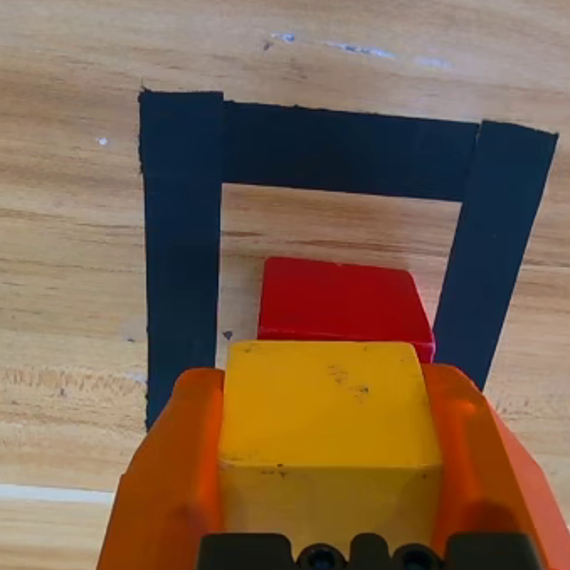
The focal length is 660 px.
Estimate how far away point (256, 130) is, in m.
0.162
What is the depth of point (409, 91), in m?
0.157
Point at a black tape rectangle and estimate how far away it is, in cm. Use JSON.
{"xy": [343, 152], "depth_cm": 16.4}
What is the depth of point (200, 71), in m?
0.155
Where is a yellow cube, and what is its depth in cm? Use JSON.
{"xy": [330, 427], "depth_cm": 12.6}
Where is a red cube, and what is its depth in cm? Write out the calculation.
Position in the image: (340, 301)
Edges: (262, 294), (428, 318)
Span in pixels = √((428 − 262)² + (318 − 294)²) = 168 px
Physical span ≈ 4.0 cm
Distance from the camera = focal length × physical span / span in pixels = 660 × 4.0 / 168 = 15.7 cm
